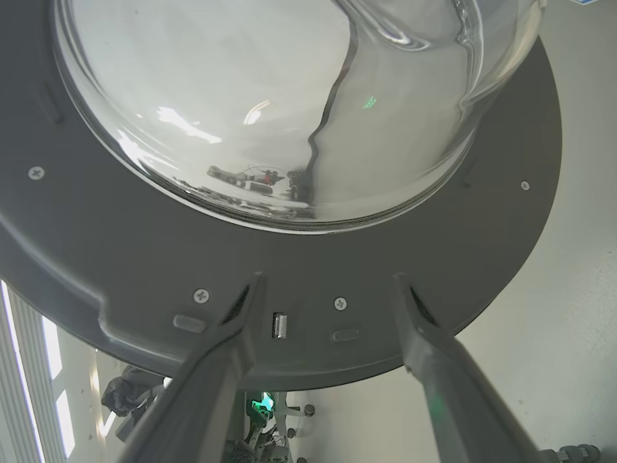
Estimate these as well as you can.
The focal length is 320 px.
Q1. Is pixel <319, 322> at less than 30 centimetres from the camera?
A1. yes

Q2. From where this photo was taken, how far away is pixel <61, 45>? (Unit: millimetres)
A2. It's about 156 millimetres away.

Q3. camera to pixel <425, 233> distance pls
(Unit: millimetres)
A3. The depth is 175 millimetres.

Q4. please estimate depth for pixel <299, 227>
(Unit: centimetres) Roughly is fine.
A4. 17 centimetres, roughly.

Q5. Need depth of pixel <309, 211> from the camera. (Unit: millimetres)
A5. Looks like 169 millimetres.

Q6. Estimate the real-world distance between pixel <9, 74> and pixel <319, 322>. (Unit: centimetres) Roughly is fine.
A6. 19 centimetres

